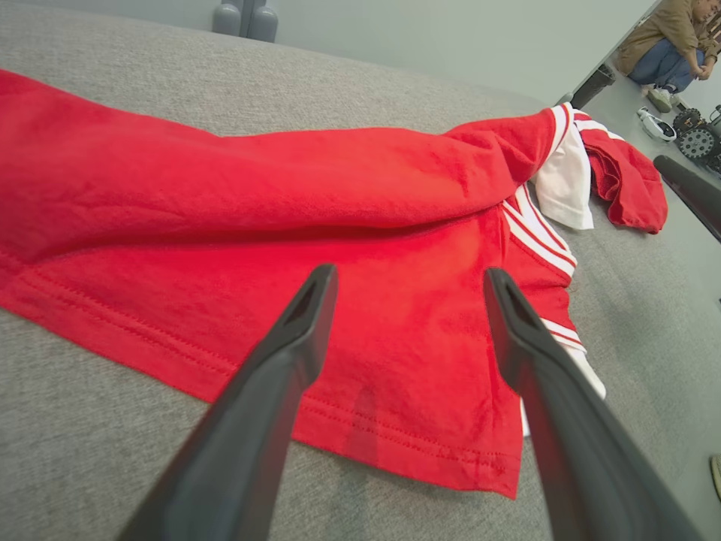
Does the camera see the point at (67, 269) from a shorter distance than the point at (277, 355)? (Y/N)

N

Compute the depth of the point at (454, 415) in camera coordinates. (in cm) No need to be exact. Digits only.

17

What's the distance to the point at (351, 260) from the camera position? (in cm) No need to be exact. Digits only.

20

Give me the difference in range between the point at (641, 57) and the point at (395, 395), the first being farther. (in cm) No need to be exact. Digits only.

230

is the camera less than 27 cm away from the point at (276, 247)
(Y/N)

Y

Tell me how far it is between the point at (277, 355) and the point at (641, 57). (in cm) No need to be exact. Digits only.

363

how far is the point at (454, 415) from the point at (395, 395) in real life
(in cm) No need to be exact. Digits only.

3

